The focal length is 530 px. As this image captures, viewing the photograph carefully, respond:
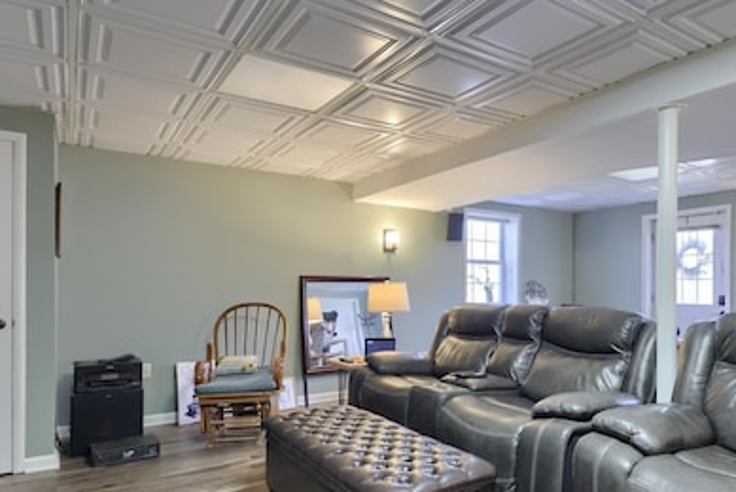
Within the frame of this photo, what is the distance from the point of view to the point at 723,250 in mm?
5630

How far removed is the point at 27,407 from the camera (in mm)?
3703

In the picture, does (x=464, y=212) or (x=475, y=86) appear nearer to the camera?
(x=475, y=86)

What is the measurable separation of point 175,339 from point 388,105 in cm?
295

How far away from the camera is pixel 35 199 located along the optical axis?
380 centimetres

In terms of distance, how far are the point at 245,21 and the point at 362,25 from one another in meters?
0.50

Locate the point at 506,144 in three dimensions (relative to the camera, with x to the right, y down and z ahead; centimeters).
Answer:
(100, -71, 373)

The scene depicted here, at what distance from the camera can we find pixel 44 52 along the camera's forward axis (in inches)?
115

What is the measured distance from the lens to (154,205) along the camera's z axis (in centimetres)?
497

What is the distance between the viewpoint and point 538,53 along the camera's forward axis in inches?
102

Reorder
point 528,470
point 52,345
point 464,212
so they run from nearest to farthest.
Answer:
point 528,470 → point 52,345 → point 464,212

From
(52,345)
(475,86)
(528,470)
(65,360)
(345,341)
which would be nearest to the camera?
(528,470)

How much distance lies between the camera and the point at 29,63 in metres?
3.08

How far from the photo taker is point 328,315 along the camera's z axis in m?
5.56

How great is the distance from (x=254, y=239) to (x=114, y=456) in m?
2.25

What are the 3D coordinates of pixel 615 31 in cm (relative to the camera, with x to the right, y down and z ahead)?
(113, -96, 234)

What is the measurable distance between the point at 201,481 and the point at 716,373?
297 centimetres

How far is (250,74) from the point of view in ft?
10.0

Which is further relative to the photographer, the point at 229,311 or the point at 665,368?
the point at 229,311

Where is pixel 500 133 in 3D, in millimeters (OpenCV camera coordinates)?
(972, -802, 3797)

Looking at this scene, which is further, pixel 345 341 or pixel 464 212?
pixel 464 212

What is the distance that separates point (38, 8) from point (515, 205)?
5.59m

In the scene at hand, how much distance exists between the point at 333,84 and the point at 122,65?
1066 millimetres
